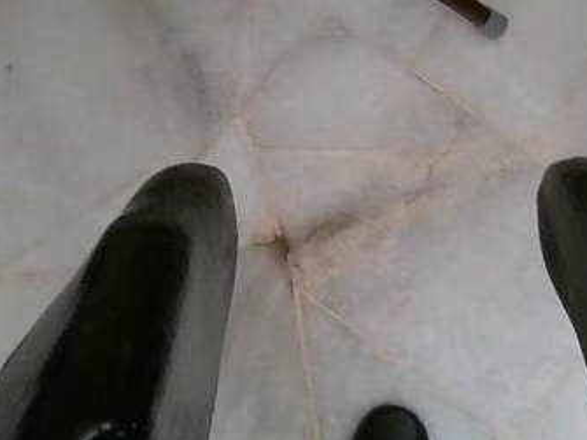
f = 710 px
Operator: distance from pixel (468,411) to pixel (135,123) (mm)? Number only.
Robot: 422
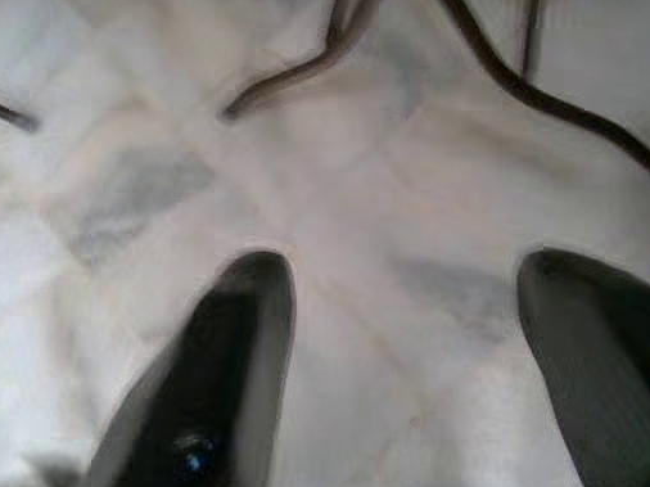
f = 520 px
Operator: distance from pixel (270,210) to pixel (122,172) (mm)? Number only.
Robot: 263
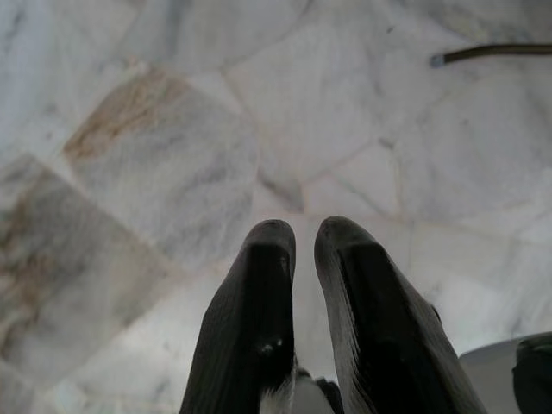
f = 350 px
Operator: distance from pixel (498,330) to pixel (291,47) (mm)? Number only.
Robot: 716
